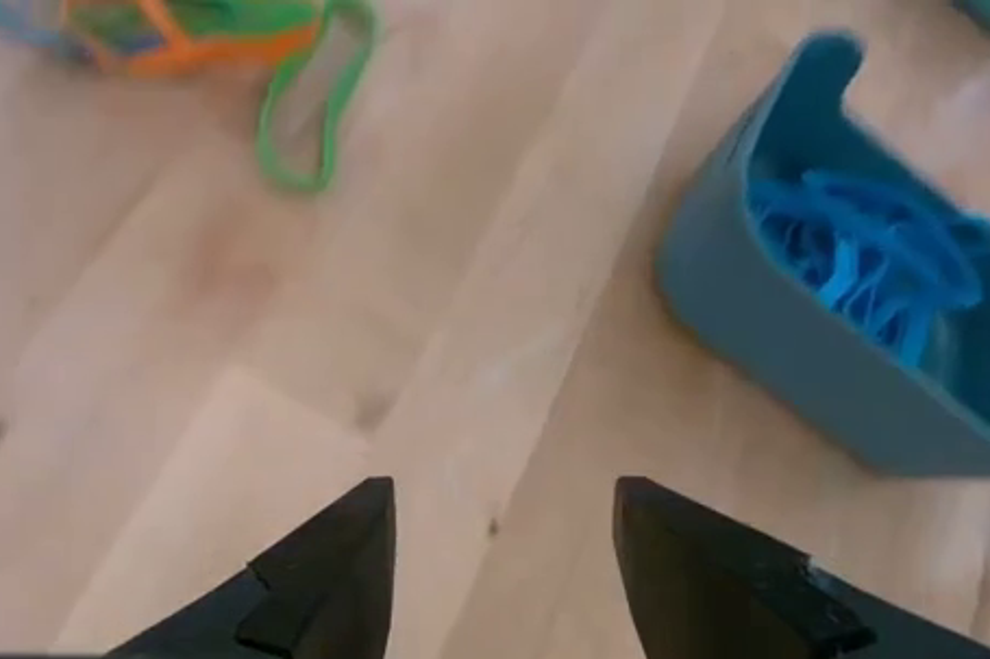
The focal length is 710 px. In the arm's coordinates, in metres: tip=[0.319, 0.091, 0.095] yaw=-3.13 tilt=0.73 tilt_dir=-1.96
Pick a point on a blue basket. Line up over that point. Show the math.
Blue basket: at (932, 420)
Going straight down, the gripper lands at: (365, 568)
Gap right in the picture ≈ 0.164 m
Gap up in the picture ≈ 0.043 m
Picture right, in the arm's axes = (cos(yaw), sin(yaw)) = (cos(-3.13), sin(-3.13)) = (-1.000, -0.012)
Picture up, in the arm's axes = (-sin(yaw), cos(yaw)) = (0.012, -1.000)
Move = gap right × picture right + gap up × picture up = 0.164 × (-1.000, -0.012) + 0.043 × (0.012, -1.000) = (-0.163, -0.045) m
Goal = tip + move = (0.319, 0.091) + (-0.163, -0.045) = (0.156, 0.046) m
Length of the move = √((-0.163)² + (-0.045)²) = 0.169 m
Already lined up (within 0.02 m)? 0.169 ≥ 0.02, so no
